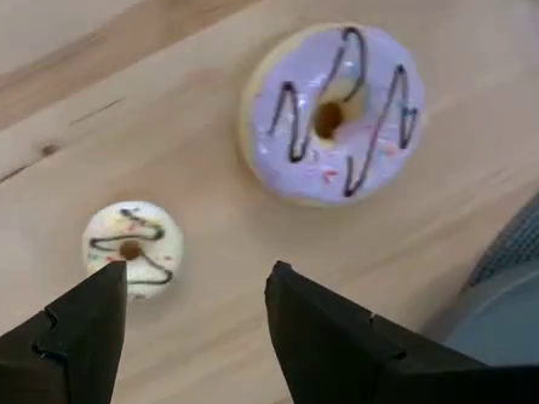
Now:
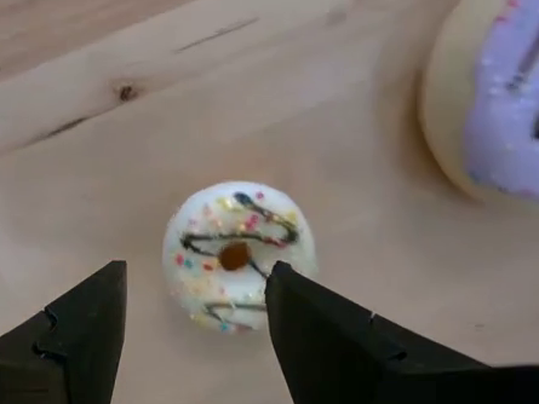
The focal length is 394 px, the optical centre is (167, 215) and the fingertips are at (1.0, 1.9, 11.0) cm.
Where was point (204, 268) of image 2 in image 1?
[106, 259]
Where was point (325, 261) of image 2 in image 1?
[192, 247]
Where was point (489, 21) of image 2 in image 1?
[253, 96]
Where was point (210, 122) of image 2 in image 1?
[104, 164]
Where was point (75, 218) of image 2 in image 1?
[23, 234]
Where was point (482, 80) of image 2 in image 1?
[253, 131]
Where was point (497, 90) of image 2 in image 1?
[262, 136]
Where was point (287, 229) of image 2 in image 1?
[156, 229]
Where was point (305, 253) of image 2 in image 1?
[172, 244]
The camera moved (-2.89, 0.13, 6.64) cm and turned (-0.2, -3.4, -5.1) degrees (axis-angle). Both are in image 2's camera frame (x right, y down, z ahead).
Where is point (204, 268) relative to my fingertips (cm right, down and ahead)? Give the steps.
Match in image 1: (106, 259)
Lens distortion: small
Corrected for the turn = (106, 259) rotated by (0.2, 3.4, 5.1) degrees = (126, 253)
Shift in x = 126 − 204 = -78 px
Pixels from centre = 126 − 167 = -41 px
Depth = (focal length × move right − pixels from centre × move ahead) / shift = (394 × (-2.89) − (-41) × 6.64) / (-78) = (-1138.66 − (-272.24)) / (-78) = -866.42 / (-78) = 11.1 cm
Right of the camera = (x − centre x) × depth / focal length = (204 − 167) × 11.1 / 394 = 1.0 cm
Down from the camera = (y − centre y) × depth / focal length = (268 − 215) × 11.1 / 394 = 1.5 cm
Offset = (right, down, depth) − fingertips = (1.0, 1.5, 11.1) − (1.0, 1.9, 11.0) = (0.0, -0.4, 0.1) cm
Between the fingers? yes
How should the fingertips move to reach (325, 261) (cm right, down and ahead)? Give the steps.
Match in image 1: (192, 247)
Lens distortion: small
Corrected for the turn = (192, 247) rotated by (0.2, 3.4, 5.1) degrees = (213, 249)
Shift in x = 213 − 325 = -112 px
Pixels from centre = 213 − 167 = 46 px
Depth = (focal length × move right − pixels from centre × move ahead) / shift = (394 × (-2.89) − 46 × 6.64) / (-112) = (-1138.66 − 305.44) / (-112) = -1444.1 / (-112) = 12.9 cm
Right of the camera = (x − centre x) × depth / focal length = (325 − 167) × 12.9 / 394 = 5.2 cm
Down from the camera = (y − centre y) × depth / focal length = (261 − 215) × 12.9 / 394 = 1.5 cm
Offset = (right, down, depth) − fingertips = (5.2, 1.5, 12.9) − (1.0, 1.9, 11.0) = (4.2, -0.4, 1.9) cm
Between the fingers? no
